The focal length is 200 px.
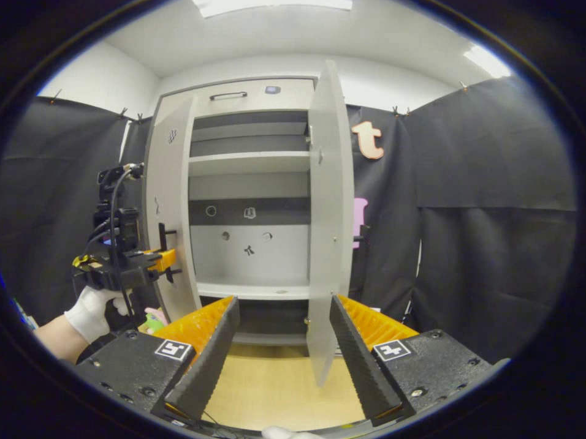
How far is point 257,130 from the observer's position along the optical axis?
0.681m

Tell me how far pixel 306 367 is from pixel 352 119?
4.455 feet

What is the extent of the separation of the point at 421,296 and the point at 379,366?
47.33 inches

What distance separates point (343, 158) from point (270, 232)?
0.702 metres

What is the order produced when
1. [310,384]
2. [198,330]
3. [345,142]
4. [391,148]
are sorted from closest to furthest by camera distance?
[198,330]
[345,142]
[310,384]
[391,148]

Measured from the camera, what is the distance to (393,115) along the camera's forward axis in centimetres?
89.1

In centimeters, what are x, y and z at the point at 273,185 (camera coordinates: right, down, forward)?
(-8.2, -16.6, 85.1)

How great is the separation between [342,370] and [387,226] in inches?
31.34

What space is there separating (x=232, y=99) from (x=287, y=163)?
0.286 m

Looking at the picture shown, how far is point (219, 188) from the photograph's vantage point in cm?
84.8

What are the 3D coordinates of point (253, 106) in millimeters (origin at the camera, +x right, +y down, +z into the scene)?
(-101, -365, 479)

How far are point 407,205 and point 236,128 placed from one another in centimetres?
88.0

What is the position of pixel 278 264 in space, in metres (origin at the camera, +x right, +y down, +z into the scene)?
(-0.065, 0.234, 0.917)

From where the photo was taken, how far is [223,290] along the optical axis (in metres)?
0.661

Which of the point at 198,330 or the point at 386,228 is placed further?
the point at 386,228

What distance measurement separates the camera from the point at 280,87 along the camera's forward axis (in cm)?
47.1

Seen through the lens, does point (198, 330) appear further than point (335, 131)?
No

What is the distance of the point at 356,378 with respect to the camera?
6.5 centimetres

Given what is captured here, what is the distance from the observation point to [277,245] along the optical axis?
90.5 centimetres

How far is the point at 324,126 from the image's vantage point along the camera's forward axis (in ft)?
0.995

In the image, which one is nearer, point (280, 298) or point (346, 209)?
point (346, 209)

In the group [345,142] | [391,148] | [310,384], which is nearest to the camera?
[345,142]

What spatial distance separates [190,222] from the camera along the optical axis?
2.850 feet
